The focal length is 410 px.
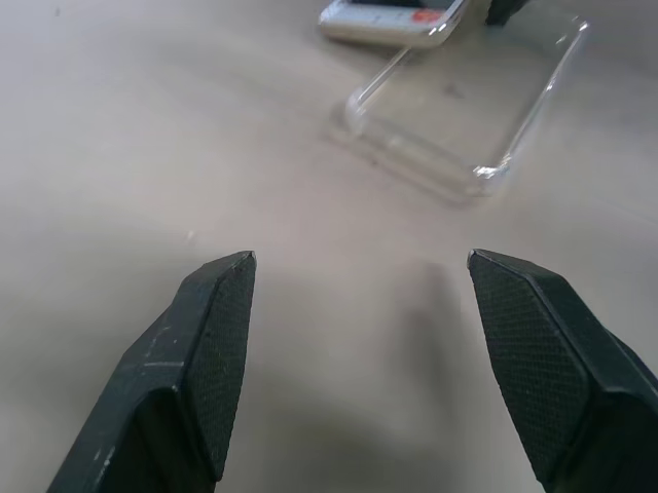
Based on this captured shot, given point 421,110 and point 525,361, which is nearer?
point 525,361

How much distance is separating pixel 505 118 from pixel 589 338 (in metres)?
0.114

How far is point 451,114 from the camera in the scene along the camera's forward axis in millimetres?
154

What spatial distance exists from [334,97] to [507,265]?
0.102m

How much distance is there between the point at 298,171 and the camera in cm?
13.5

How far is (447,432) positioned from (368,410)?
0.018 meters

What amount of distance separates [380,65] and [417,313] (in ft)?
0.370

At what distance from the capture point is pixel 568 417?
61 mm

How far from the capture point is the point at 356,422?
3.53 inches

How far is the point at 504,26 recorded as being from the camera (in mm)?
184

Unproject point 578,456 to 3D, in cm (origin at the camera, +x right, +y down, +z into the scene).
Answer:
(3.8, 3.2, 6.0)

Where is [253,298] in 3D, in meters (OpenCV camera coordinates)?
(-0.020, 0.013, 0.104)

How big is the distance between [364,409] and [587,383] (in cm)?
4.8

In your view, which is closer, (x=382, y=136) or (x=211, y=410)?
(x=211, y=410)

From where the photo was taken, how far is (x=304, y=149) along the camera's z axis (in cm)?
14.1

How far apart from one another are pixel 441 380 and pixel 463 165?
0.253 feet

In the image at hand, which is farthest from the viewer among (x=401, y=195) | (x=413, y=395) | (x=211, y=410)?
(x=401, y=195)

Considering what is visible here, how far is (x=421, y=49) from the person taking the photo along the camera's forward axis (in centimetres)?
17.6

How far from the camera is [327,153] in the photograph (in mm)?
140

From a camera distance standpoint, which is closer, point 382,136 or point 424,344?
point 424,344

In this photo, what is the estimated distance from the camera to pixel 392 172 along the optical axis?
13.7 cm

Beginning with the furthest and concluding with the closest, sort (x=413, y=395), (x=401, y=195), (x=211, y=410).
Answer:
1. (x=401, y=195)
2. (x=413, y=395)
3. (x=211, y=410)

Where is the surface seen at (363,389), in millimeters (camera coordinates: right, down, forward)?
(8, 33, 94)
